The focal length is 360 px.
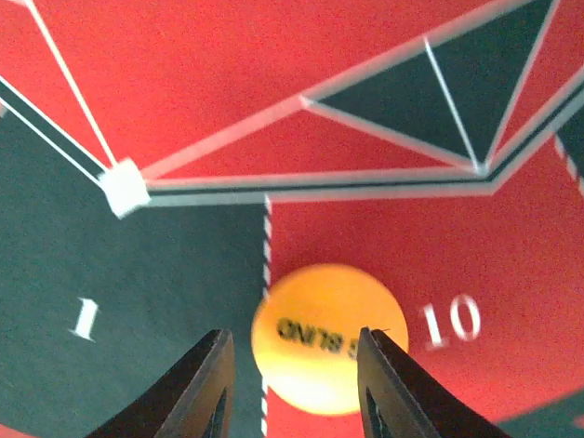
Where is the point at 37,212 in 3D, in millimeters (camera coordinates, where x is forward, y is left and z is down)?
(113, 81, -2)

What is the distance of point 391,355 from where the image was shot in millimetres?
74

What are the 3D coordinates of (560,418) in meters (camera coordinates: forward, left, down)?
(0.120, -0.089, 0.066)

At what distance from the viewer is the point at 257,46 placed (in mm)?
106

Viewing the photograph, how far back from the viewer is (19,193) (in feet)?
0.37

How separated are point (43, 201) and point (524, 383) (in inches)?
6.53

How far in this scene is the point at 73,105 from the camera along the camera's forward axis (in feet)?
0.36

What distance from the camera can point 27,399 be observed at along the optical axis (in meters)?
0.12

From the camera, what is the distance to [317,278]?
0.369 feet

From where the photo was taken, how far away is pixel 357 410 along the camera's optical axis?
0.393ft

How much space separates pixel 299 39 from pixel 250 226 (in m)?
0.06

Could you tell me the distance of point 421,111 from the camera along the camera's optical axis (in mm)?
108

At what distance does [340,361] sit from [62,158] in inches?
4.21

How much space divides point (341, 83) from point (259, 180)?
3.8cm

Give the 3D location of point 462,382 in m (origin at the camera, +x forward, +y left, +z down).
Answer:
(0.119, -0.056, 0.054)

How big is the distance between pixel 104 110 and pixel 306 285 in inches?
3.22

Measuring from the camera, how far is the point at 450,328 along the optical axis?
0.12 meters

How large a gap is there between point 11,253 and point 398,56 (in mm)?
135
